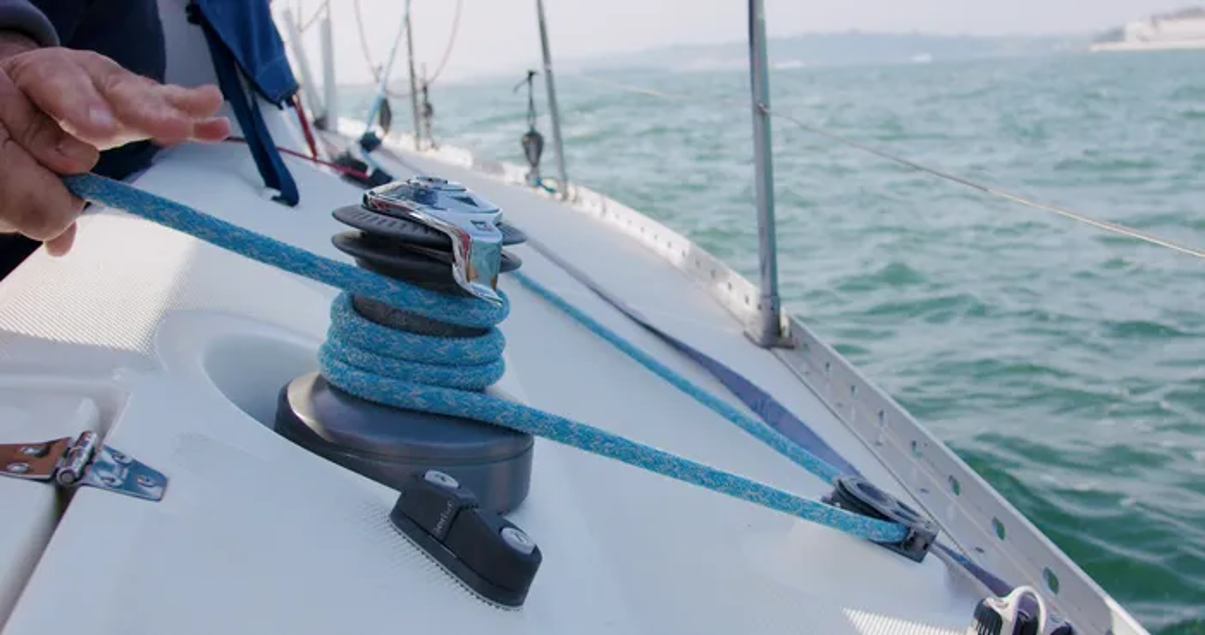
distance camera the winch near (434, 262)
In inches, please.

38.8 in

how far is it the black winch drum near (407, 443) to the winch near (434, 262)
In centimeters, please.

10.7 cm

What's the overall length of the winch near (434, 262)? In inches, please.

7.2 in

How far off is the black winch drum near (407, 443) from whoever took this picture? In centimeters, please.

100.3 cm

